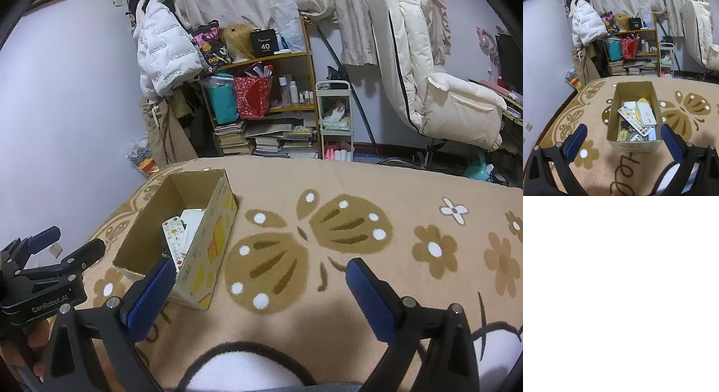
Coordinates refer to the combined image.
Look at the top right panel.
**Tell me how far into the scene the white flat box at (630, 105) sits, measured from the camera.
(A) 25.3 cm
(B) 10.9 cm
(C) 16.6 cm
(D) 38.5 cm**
D

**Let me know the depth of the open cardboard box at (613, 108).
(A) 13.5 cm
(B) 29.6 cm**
B

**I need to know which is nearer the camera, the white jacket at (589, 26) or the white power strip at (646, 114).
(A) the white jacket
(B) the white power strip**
B

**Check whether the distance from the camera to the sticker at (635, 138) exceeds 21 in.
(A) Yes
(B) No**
B

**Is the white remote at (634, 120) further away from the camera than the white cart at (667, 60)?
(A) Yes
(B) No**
B

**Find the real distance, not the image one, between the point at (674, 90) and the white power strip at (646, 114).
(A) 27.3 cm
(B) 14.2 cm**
A

